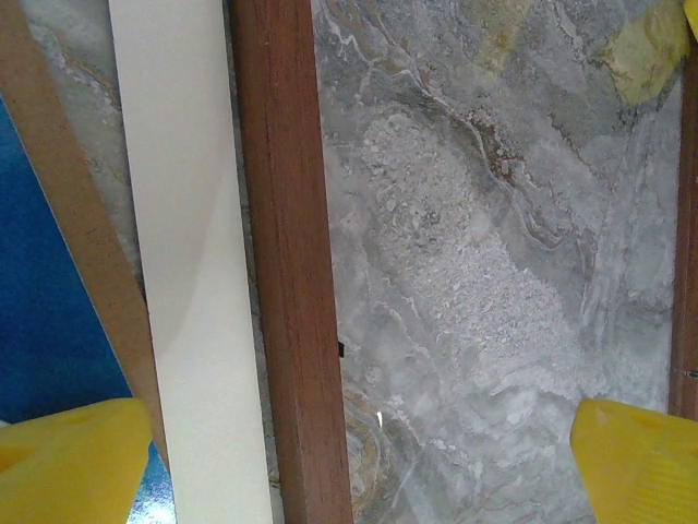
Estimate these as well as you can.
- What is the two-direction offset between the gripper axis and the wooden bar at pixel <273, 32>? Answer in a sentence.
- The sideways and vertical offset from the gripper's axis to the wooden bar at pixel <273, 32> is 2.2 cm left and 7.8 cm up.
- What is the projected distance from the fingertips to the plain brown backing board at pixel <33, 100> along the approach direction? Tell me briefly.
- 2.0 cm.
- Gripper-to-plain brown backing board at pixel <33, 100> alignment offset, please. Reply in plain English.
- 6.5 cm left and 6.4 cm up to line up with the plain brown backing board at pixel <33, 100>.
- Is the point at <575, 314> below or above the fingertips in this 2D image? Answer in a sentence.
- In the 2D image, the point at <575, 314> is above the fingertips.
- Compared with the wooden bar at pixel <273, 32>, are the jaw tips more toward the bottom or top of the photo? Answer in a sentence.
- The jaw tips are closer to the bottom edge than the wooden bar at pixel <273, 32>.
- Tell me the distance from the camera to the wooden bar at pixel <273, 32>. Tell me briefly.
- Maybe 10.6 cm.
